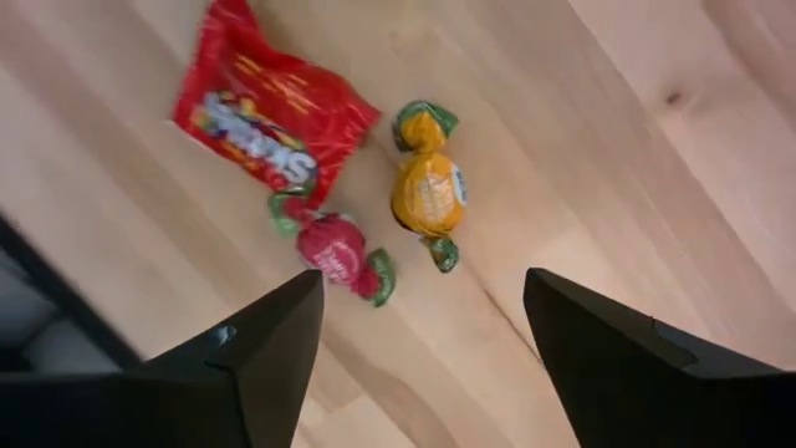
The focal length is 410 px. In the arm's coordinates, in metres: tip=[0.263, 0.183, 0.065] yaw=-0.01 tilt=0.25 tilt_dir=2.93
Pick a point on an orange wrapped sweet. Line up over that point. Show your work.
Orange wrapped sweet: at (429, 193)
Where the gripper would land: (456, 231)
Gap right in the picture ~ -0.010 m
Gap up in the picture ~ 0.016 m
Picture right, in the arm's axes = (cos(yaw), sin(yaw)) = (cos(-0.01), sin(-0.01)) = (1.000, -0.010)
Picture up, in the arm's axes = (-sin(yaw), cos(yaw)) = (0.010, 1.000)
Move = gap right * picture right + gap up * picture up = -0.010 * (1.000, -0.010) + 0.016 * (0.010, 1.000) = (-0.010, 0.016) m
Goal = tip + move = (0.263, 0.183) + (-0.010, 0.016) = (0.253, 0.199) m
Length of the move = sqrt((-0.010)**2 + 0.016**2) = 0.019 m
Already lined up (within 0.02 m)? 0.019 < 0.02, so yes
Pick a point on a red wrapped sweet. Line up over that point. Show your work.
Red wrapped sweet: at (333, 249)
Where the gripper would land: (456, 231)
Gap right in the picture ~ -0.049 m
Gap up in the picture ~ -0.010 m
Picture right, in the arm's axes = (cos(yaw), sin(yaw)) = (cos(-0.01), sin(-0.01)) = (1.000, -0.010)
Picture up, in the arm's axes = (-sin(yaw), cos(yaw)) = (0.010, 1.000)
Move = gap right * picture right + gap up * picture up = -0.049 * (1.000, -0.010) + (-0.010) * (0.010, 1.000) = (-0.049, -0.010) m
Goal = tip + move = (0.263, 0.183) + (-0.049, -0.010) = (0.214, 0.173) m
Length of the move = sqrt((-0.049)**2 + (-0.010)**2) = 0.050 m
Already lined up (within 0.02 m)? 0.050 >= 0.02, so no
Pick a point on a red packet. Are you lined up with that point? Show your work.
Red packet: at (268, 106)
Where the gripper would land: (456, 231)
Gap right in the picture ~ -0.077 m
Gap up in the picture ~ 0.045 m
Picture right, in the arm's axes = (cos(yaw), sin(yaw)) = (cos(-0.01), sin(-0.01)) = (1.000, -0.010)
Picture up, in the arm's axes = (-sin(yaw), cos(yaw)) = (0.010, 1.000)
Move = gap right * picture right + gap up * picture up = -0.077 * (1.000, -0.010) + 0.045 * (0.010, 1.000) = (-0.077, 0.046) m
Goal = tip + move = (0.263, 0.183) + (-0.077, 0.046) = (0.186, 0.229) m
Length of the move = sqrt((-0.077)**2 + 0.046**2) = 0.090 m
Lined up (within 0.02 m)? 0.090 >= 0.02, so no
